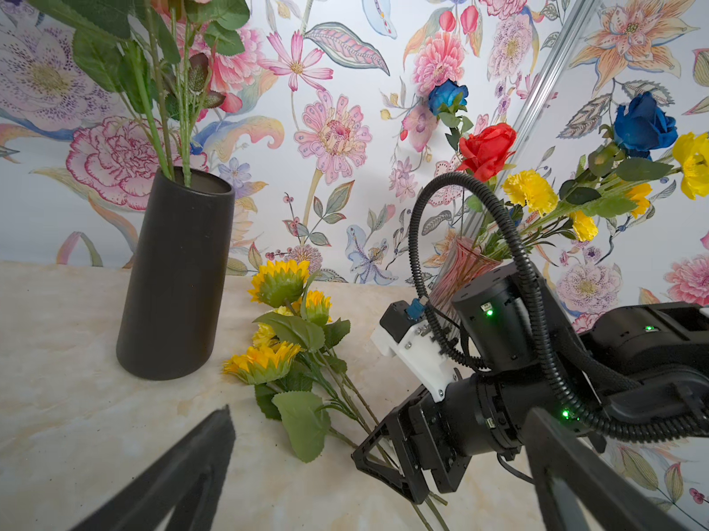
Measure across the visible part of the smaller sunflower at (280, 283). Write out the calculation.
True size: about 7.6 cm
Edge pixels: (252, 283), (304, 283)
Size in pixels = 304 - 252 = 52 px
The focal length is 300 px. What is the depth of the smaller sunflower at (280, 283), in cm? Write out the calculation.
Distance from the camera = focal length * true size / size in pixels = 300 * 7.6 / 52 = 43.8 cm
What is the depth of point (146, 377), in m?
0.321
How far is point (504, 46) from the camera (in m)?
0.661
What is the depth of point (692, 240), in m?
0.540
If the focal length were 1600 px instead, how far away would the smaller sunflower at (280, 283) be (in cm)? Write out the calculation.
Distance from the camera = focal length * true size / size in pixels = 1600 * 7.6 / 52 = 233.8 cm
